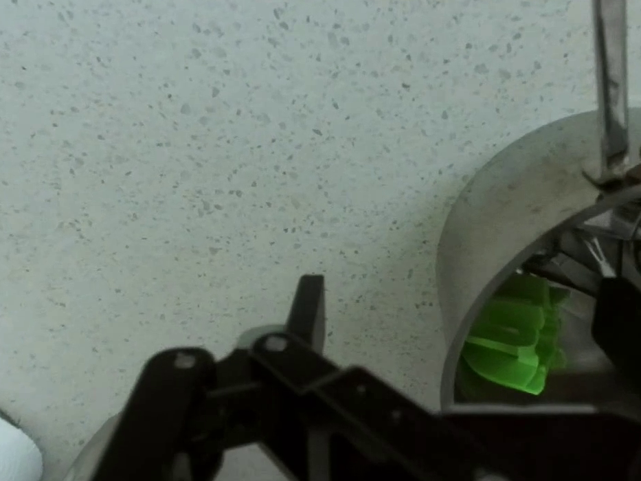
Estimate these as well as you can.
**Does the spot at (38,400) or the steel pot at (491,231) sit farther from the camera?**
spot at (38,400)

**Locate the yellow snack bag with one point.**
No yellow snack bag visible.

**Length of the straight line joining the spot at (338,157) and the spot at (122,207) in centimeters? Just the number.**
12.1

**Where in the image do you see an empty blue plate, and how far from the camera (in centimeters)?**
No empty blue plate in view.

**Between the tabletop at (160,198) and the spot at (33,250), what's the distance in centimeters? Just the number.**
8.5

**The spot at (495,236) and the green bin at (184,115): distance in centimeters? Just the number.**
Green bin not visible.

